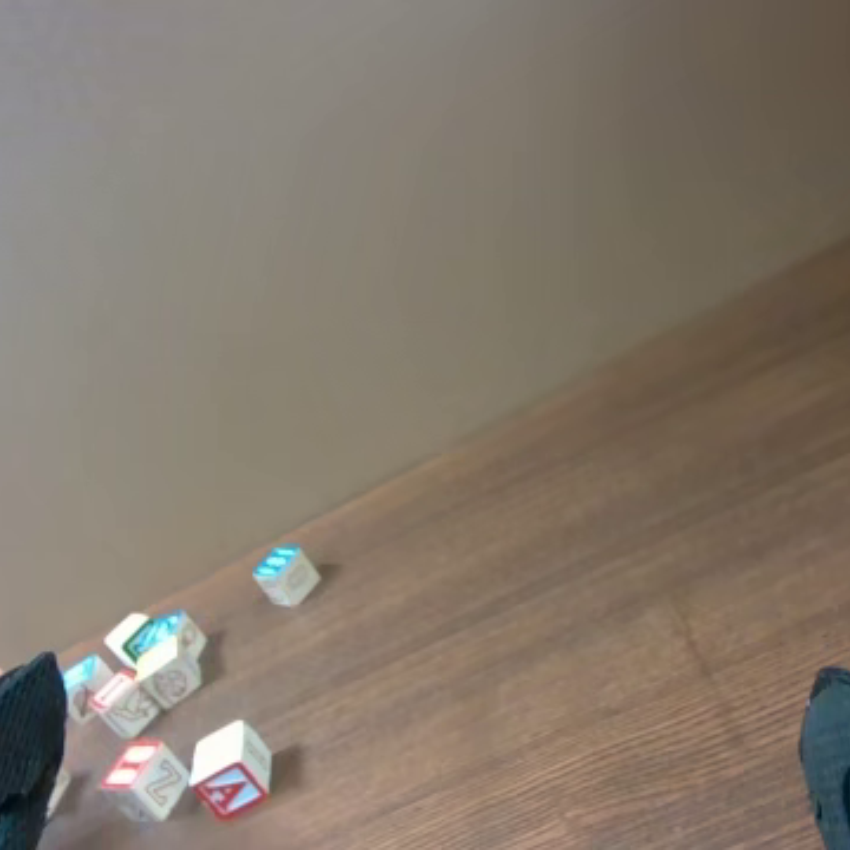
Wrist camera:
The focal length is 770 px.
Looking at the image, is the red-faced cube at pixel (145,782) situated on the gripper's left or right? For the red-faced cube at pixel (145,782), it's left.
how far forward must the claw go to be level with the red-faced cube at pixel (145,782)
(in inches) About 8.7 in along the axis.
